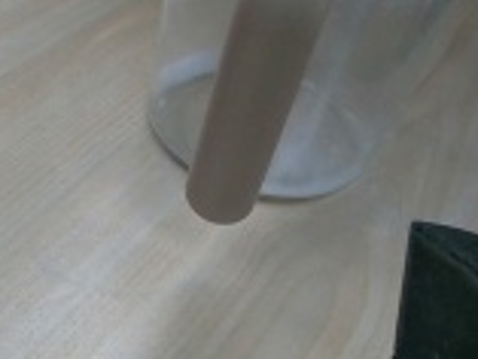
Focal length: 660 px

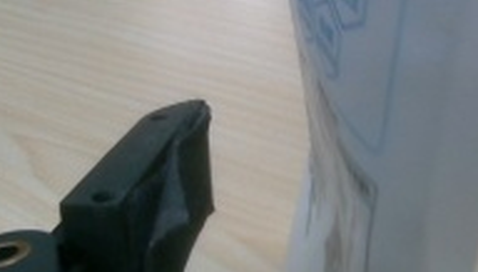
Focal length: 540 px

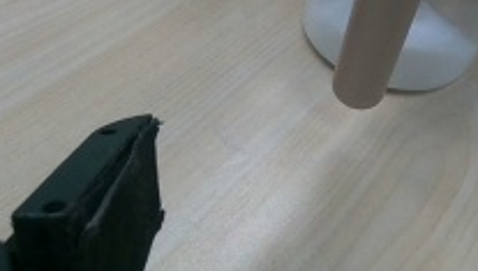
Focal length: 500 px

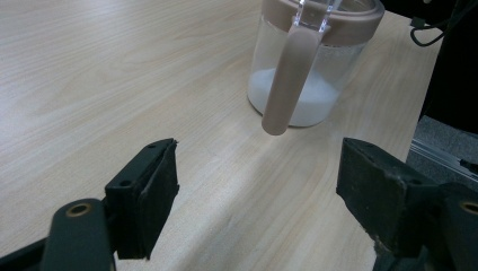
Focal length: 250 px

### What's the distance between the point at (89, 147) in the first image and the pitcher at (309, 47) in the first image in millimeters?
96 millimeters

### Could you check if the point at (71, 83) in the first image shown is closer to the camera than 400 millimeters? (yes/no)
yes

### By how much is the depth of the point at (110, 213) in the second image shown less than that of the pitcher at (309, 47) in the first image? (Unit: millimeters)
68 millimeters

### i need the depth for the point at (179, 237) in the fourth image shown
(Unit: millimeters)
138 millimeters

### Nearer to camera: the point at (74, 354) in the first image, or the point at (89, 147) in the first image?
the point at (74, 354) in the first image

